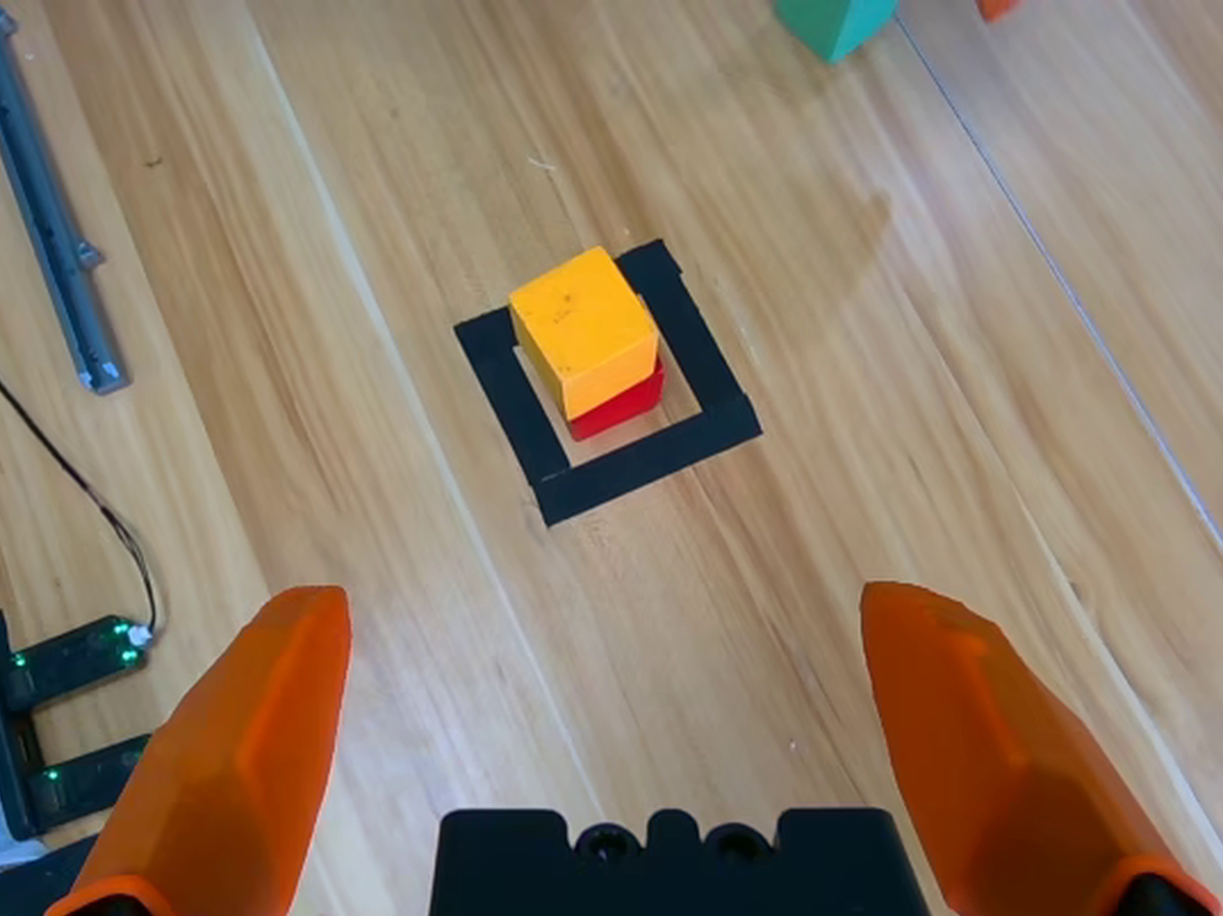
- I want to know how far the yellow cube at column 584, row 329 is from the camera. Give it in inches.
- Approximately 12.4 inches.
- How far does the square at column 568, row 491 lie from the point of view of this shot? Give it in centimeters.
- Approximately 38.5 centimeters.
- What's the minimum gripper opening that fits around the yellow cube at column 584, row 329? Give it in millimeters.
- Approximately 43 millimeters.
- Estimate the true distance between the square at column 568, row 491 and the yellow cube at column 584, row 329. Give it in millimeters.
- Approximately 87 millimeters.
